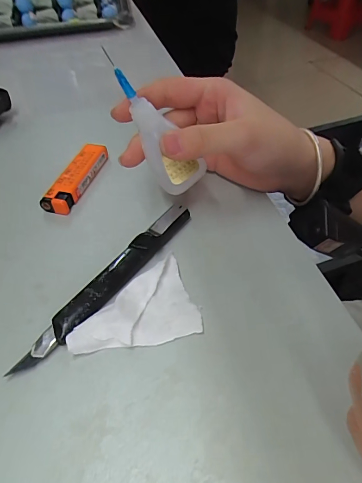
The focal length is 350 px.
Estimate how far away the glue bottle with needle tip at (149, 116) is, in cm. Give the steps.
Edges: (101, 48), (204, 174)
Actual size across the view ≈ 10.4 cm
Size in pixels = √((204 - 101)² + (174 - 48)²) = 163 px
Depth = focal length · actual size / size in pixels = 350 · 10.4 / 163 = 22.3 cm
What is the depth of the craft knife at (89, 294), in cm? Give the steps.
Edges: (11, 374), (185, 209)
Actual size across the view ≈ 15.0 cm
Size in pixels = √((185 - 11)² + (374 - 209)²) = 240 px
Depth = focal length · actual size / size in pixels = 350 · 15.0 / 240 = 21.9 cm
